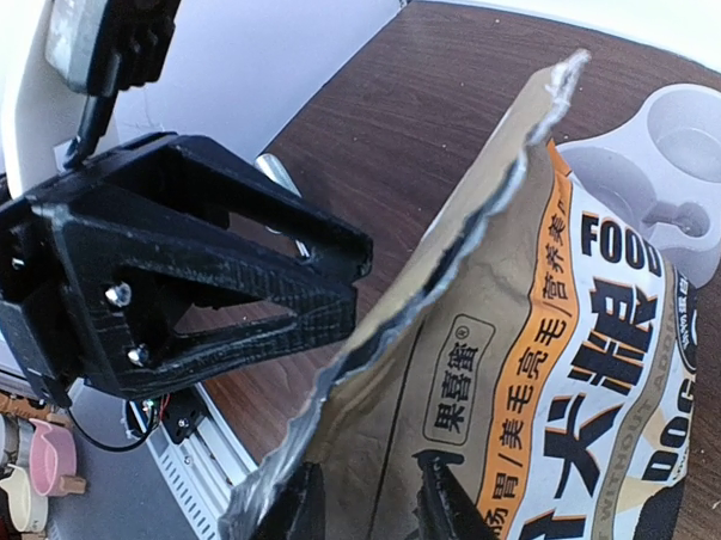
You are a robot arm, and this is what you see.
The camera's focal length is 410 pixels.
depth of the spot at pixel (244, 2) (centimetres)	51.2
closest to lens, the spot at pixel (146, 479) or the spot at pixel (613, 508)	spot at pixel (613, 508)
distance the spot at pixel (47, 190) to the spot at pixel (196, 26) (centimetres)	53.9
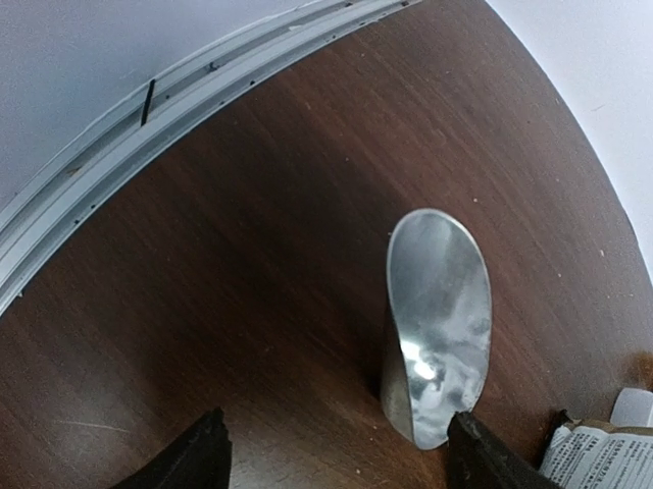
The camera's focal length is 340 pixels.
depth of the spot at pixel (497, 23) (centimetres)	34.7
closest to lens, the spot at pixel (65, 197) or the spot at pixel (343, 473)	spot at pixel (65, 197)
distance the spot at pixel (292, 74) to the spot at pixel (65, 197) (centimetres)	14.2
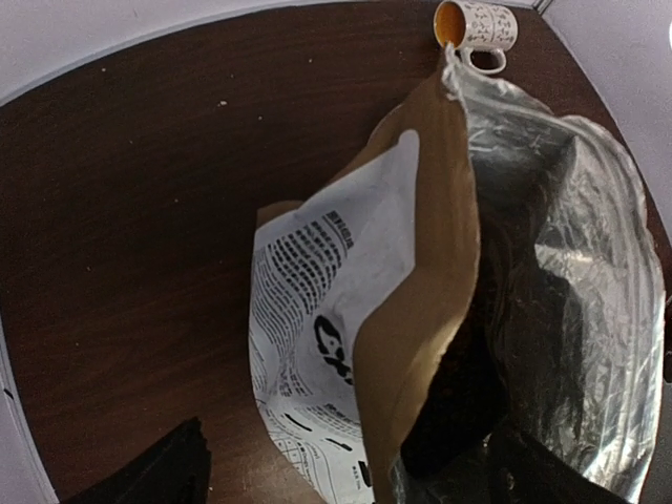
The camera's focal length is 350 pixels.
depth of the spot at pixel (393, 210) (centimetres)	10.7
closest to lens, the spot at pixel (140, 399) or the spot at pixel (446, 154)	spot at pixel (446, 154)
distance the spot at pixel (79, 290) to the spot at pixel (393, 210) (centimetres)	38.2
